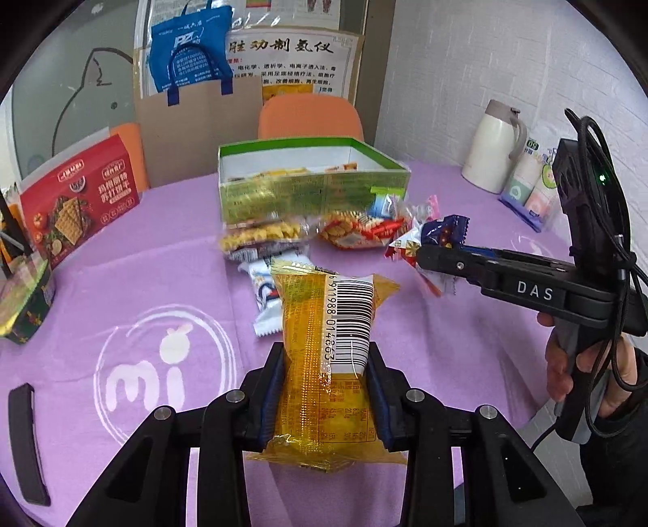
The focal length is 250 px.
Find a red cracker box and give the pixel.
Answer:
(77, 203)

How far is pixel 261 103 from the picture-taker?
0.652 m

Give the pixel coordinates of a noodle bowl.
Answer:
[24, 300]

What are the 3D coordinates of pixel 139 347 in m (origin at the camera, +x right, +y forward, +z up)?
(-0.173, 0.180, -0.058)

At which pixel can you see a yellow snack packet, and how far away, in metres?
[320,324], 0.110 metres

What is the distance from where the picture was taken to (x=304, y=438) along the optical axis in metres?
0.091

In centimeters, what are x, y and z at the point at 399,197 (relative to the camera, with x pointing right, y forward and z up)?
(10.1, 31.6, 11.9)

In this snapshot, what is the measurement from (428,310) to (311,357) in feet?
0.576

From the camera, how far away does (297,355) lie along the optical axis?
107 mm

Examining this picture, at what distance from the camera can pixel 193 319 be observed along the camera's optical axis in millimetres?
210

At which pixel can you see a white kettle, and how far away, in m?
(492, 150), 0.463 m

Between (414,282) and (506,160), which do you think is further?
(506,160)

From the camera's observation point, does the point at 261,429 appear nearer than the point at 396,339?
Yes

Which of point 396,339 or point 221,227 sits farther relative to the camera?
point 221,227

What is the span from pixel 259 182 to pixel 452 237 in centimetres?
22.2

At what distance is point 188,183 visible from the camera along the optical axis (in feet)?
1.355

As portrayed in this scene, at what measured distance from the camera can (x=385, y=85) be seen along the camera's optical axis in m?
0.871

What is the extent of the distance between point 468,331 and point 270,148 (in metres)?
0.452

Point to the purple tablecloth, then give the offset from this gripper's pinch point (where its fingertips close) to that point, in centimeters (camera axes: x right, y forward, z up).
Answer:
(162,260), offset (-20.2, 13.0, 6.6)

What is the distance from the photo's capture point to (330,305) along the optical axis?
0.114 m

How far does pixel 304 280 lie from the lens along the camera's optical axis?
126 mm

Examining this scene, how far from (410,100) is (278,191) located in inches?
35.72
